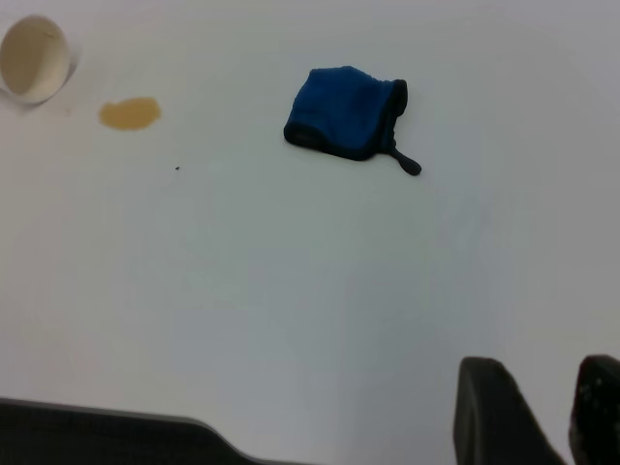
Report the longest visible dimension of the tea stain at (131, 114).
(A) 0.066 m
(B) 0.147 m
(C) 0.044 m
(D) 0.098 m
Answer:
A
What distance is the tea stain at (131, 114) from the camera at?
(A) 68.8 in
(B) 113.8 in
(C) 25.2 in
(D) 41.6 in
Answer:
C
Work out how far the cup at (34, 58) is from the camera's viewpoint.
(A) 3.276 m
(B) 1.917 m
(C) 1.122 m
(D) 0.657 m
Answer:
D
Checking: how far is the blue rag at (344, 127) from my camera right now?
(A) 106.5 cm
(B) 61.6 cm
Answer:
B
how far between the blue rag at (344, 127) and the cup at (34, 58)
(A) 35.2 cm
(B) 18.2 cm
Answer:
A
